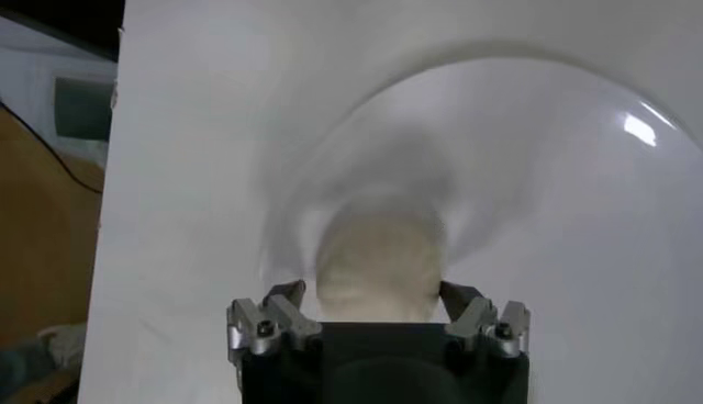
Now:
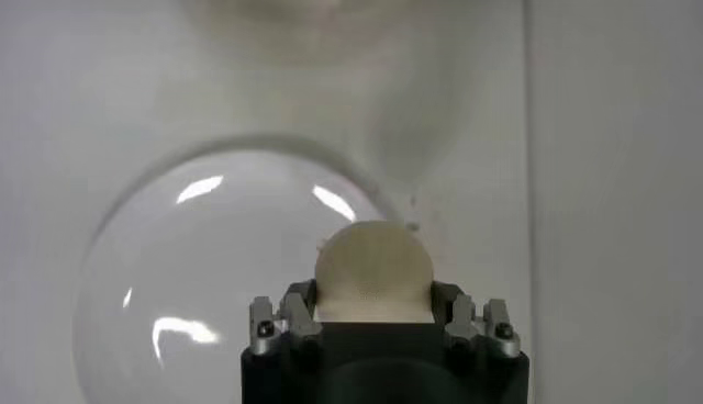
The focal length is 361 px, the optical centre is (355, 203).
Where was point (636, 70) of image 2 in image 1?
out of view
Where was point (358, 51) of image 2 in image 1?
out of view
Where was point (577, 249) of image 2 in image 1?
out of view
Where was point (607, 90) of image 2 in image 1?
out of view
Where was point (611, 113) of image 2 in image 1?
out of view
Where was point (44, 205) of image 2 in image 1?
[222, 149]
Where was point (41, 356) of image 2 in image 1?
[209, 339]
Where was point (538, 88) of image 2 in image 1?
out of view
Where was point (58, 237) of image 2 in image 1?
[236, 192]
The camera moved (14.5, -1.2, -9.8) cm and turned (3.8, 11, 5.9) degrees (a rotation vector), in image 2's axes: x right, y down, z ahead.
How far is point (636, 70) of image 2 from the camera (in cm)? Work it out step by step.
In image 1: out of view, so can't triangulate
Depth by eye ~ 31.7 cm
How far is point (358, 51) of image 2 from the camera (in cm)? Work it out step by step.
In image 1: out of view, so can't triangulate
Depth by eye ~ 38.9 cm
